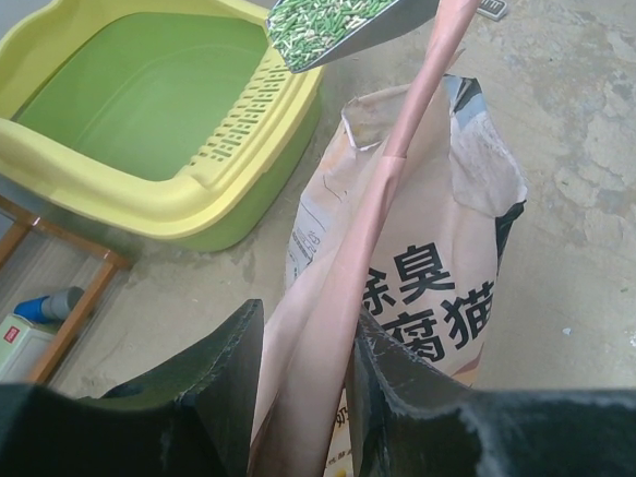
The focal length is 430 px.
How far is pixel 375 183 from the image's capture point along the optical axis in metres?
0.107

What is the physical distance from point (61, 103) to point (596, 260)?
61.8 centimetres

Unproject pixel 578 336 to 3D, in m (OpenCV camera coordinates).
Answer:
(0.195, 0.073, 0.311)

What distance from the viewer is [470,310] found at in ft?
0.601

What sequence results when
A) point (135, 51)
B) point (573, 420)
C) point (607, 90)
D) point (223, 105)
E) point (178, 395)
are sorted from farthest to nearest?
point (135, 51) → point (223, 105) → point (607, 90) → point (178, 395) → point (573, 420)

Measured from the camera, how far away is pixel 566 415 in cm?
3.2

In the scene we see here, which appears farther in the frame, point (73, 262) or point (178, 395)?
point (73, 262)

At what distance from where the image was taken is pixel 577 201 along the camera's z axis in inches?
14.17

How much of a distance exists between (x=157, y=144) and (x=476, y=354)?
0.465 m

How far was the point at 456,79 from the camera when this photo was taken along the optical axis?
0.229 m

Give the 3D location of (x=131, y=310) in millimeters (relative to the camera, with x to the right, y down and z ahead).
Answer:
(-189, 73, 432)

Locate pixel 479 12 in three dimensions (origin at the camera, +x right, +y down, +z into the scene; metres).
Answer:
(0.192, -0.269, 0.496)

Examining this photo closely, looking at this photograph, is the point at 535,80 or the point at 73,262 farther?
the point at 73,262

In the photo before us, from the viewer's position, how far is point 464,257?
0.177 meters

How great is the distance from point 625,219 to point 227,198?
0.328m

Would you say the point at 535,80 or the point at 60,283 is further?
the point at 60,283

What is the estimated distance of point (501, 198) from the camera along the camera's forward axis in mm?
178

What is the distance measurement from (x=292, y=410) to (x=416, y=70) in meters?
0.457

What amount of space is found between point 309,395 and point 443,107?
0.114 m

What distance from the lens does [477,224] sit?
0.571ft

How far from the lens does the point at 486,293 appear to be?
0.599 feet

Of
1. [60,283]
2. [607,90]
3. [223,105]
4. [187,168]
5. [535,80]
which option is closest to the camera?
[187,168]

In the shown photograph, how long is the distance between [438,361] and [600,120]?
33.6 centimetres
